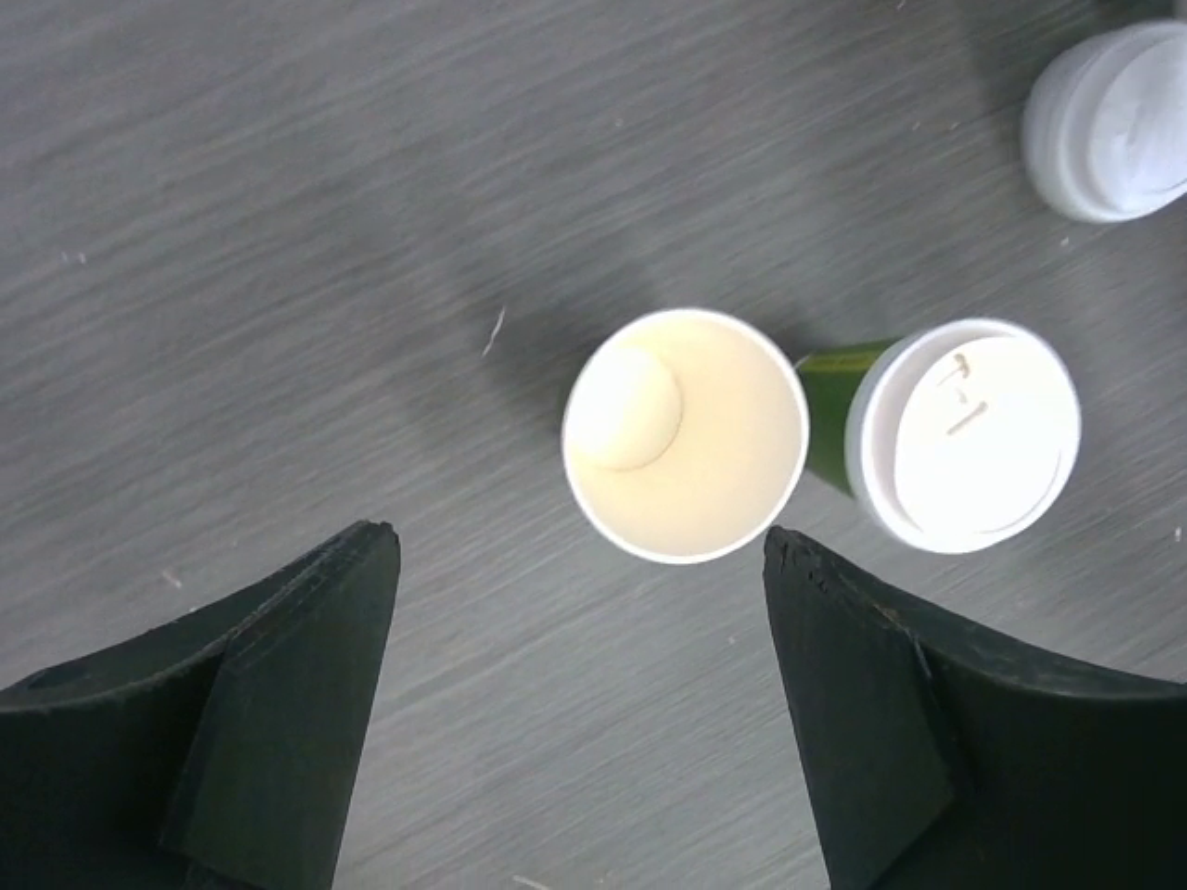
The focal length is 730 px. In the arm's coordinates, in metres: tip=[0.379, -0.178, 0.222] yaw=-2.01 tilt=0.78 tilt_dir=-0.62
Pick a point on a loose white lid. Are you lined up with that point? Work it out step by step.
Loose white lid: pixel (1113, 108)
Where the gripper would land if lowered vertically: (510, 440)
Error right in the picture ~ 0.287 m
Error up in the picture ~ 0.158 m
Picture right, in the arm's axes = (cos(yaw), sin(yaw)) = (cos(-2.01), sin(-2.01)) = (-0.425, -0.905)
Picture up, in the arm's axes = (-sin(yaw), cos(yaw)) = (0.905, -0.425)
Move = error right * picture right + error up * picture up = 0.287 * (-0.425, -0.905) + 0.158 * (0.905, -0.425) = (0.021, -0.327) m
New position = tip + move = (0.379, -0.178) + (0.021, -0.327) = (0.400, -0.505) m
Length of the move = sqrt(0.021**2 + (-0.327)**2) = 0.328 m
Lined up (within 0.02 m)? 0.328 >= 0.02, so no
